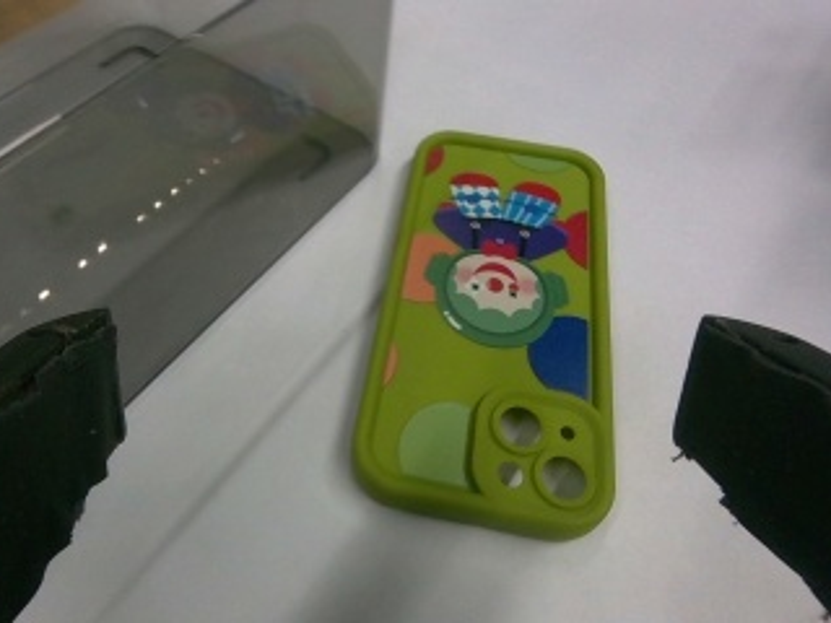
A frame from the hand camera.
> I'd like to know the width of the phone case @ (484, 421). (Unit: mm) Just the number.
73
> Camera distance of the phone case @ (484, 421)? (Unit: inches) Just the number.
6.6
